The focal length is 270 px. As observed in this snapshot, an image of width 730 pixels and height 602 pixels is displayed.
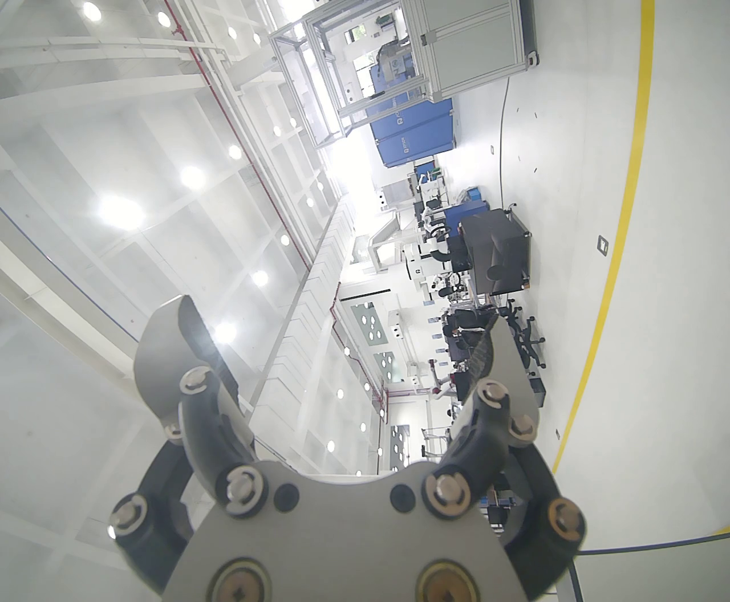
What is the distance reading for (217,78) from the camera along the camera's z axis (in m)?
5.054

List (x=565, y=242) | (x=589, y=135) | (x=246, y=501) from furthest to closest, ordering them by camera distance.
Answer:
(x=565, y=242) → (x=589, y=135) → (x=246, y=501)

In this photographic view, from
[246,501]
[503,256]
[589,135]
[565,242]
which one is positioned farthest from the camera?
[503,256]

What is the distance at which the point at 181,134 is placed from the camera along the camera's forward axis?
4422 millimetres

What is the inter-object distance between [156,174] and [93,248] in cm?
171.8

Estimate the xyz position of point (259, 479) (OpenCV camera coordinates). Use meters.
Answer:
(-0.025, 0.047, 0.072)

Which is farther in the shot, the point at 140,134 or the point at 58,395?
the point at 140,134

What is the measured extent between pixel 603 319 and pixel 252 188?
6113mm

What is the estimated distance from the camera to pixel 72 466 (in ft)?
7.387

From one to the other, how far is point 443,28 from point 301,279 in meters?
5.592

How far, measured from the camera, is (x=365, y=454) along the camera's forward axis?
7331mm

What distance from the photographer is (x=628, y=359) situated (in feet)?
4.653

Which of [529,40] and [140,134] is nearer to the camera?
[529,40]

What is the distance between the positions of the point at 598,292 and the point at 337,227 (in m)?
6.545

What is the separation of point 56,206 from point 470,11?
152.93 inches

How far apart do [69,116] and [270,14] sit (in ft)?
22.440

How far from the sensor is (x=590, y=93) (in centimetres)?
124.3

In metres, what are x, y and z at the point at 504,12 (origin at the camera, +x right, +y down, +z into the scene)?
(0.946, -1.796, 1.510)

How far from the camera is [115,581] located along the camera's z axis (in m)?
2.138

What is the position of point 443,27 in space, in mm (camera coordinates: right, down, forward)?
(586, -1742, 1597)

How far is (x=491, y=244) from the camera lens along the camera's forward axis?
2926mm

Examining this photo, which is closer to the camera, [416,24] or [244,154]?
[416,24]

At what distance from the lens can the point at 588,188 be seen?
4.898 ft
